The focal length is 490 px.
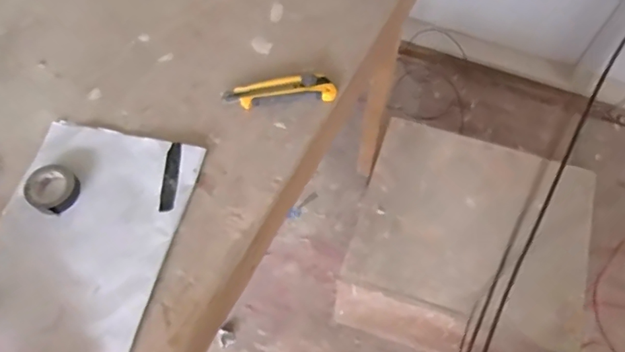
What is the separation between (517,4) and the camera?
1.46 m

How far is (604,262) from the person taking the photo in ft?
4.39

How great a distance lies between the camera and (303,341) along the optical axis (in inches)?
50.35

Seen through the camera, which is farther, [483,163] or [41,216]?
[483,163]

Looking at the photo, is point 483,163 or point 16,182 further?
point 483,163

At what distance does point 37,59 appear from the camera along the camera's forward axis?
696 mm

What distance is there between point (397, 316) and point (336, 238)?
15.50 inches

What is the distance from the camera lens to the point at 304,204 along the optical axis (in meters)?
1.47

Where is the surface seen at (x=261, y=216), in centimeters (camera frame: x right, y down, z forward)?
(-6.2, 4.9, 59.5)

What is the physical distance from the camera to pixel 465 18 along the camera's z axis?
1544 millimetres

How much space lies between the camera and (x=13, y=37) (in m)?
0.71

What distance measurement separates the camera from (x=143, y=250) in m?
0.56

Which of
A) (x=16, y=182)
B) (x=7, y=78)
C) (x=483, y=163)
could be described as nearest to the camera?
(x=16, y=182)

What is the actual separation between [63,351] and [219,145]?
0.29 m

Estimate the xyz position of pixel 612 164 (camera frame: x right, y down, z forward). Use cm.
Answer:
(90.6, -3.5, 149.2)

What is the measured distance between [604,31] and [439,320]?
102.8 cm

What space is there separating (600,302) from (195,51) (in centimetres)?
120.3

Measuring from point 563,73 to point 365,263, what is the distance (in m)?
1.02

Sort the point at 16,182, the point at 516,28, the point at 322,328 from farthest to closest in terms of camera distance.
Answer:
the point at 516,28
the point at 322,328
the point at 16,182

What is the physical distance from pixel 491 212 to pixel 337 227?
1.649 feet

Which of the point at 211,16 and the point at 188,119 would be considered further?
the point at 211,16

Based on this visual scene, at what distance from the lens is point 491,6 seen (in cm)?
149.2

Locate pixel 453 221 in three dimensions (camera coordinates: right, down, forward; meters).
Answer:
(0.287, 0.092, 1.007)
